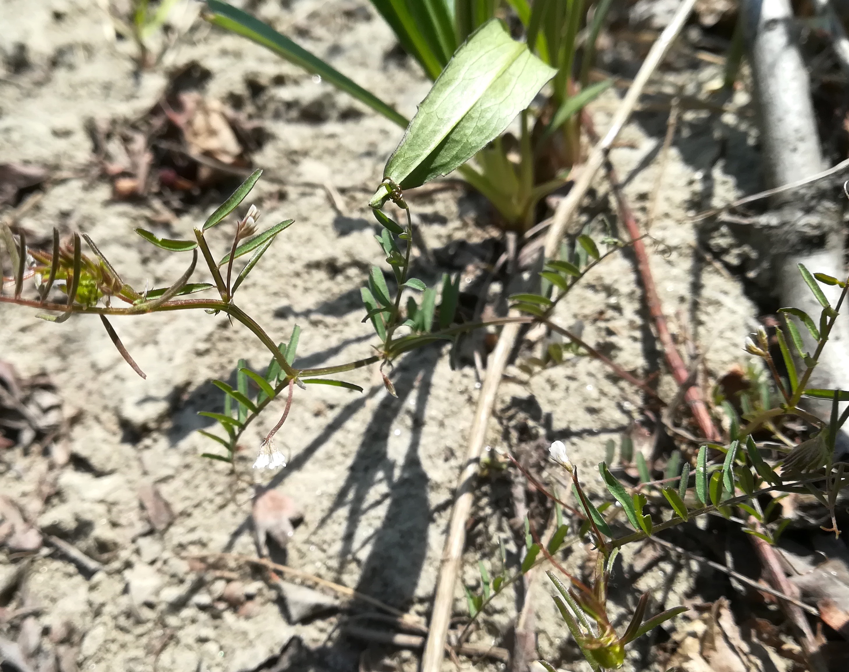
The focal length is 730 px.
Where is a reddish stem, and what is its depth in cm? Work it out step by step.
Pixel: (655, 300)
Endpoints: (584, 111), (709, 440)
Apparent size = √((709 − 584)² + (440 − 111)²) = 352 px
Actual size ≈ 8.4 cm
Distance from the camera = focal length × actual size ÷ apparent size = 730 × 8.4 ÷ 352 = 17.4 cm
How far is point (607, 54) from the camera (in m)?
0.235
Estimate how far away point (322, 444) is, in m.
0.177
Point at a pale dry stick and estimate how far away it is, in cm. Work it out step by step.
Pixel: (464, 504)
Endpoints: (426, 669), (505, 325)
Apparent size = √((505 − 426)² + (669 − 325)²) = 353 px
Actual size ≈ 7.7 cm
Distance from the camera = focal length × actual size ÷ apparent size = 730 × 7.7 ÷ 353 = 15.9 cm
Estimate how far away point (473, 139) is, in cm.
14.0
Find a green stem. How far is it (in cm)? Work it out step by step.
Pixel: (706, 510)
Endpoints: (610, 544), (822, 476)
Apparent size = √((822 − 610)² + (544 − 476)²) = 223 px
Actual size ≈ 3.8 cm
Distance from the camera = focal length × actual size ÷ apparent size = 730 × 3.8 ÷ 223 = 12.4 cm
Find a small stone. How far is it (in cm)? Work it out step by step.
Pixel: (304, 601)
Endpoints: (280, 594), (337, 607)
Apparent size = √((337 − 280)² + (607 − 594)²) = 58 px
Actual size ≈ 1.3 cm
Distance from the camera = focal length × actual size ÷ apparent size = 730 × 1.3 ÷ 58 = 16.4 cm
